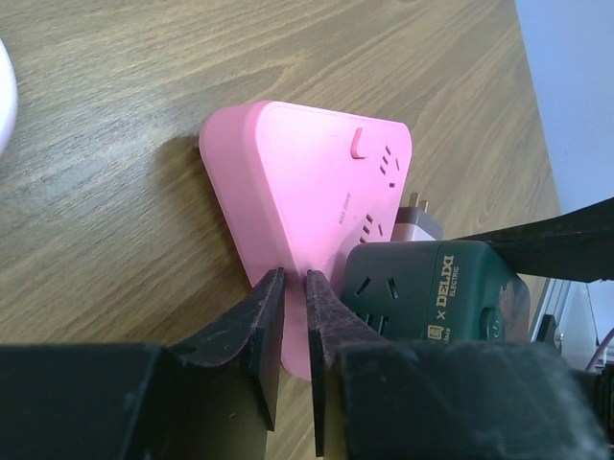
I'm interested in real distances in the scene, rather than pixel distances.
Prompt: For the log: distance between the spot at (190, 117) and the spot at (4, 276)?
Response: 3.5 inches.

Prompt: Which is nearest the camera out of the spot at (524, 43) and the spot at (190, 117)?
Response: The spot at (190, 117).

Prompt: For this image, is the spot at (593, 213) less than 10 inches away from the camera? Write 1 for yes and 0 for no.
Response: 1

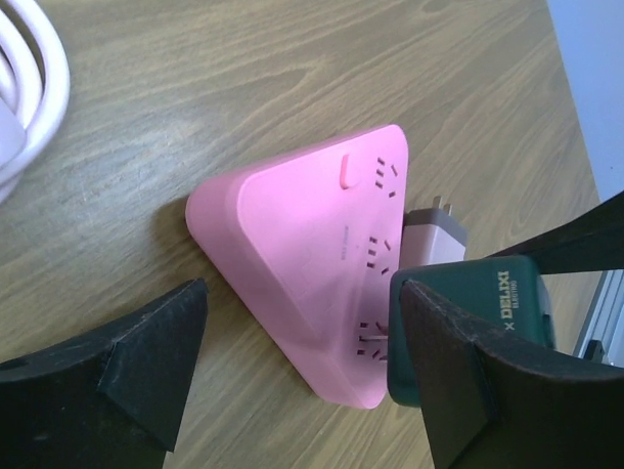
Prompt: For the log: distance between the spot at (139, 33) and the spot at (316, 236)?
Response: 4.4 inches.

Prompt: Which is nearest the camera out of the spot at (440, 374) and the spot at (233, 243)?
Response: The spot at (440, 374).

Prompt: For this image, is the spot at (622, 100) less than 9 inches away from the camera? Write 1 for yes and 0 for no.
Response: 0

